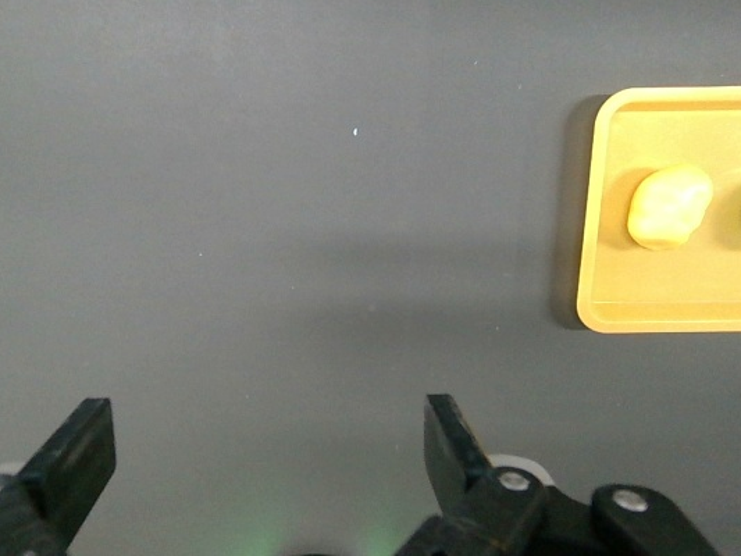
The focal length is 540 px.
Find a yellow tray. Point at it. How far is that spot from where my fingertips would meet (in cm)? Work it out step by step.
Where the fingertips would meet: at (270, 432), depth: about 16.4 cm
Yellow tray: at (687, 288), depth: about 60.5 cm
Forward = object depth - fingertip depth = 60.5 - 16.4 = 44.1 cm
Right of the fingertips: about 44.4 cm
Down from the fingertips: about 0.6 cm
Distance = sqrt(forward^2 + right^2 + down^2) = sqrt(44.1^2 + 44.4^2 + 0.6^2) = 62.6 cm
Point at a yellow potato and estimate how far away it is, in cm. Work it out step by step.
Position in the image: (672, 198)
Opposite edges: (647, 248), (689, 165)
Apparent span = sqrt((689 - 647)^2 + (248 - 165)^2) = 93 px
Real span: about 9.3 cm
Distance from the camera = focal length * real span / apparent span = 540 * 9.3 / 93 = 54.0 cm
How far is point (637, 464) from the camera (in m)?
0.662
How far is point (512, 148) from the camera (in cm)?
57.8
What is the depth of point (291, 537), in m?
0.695
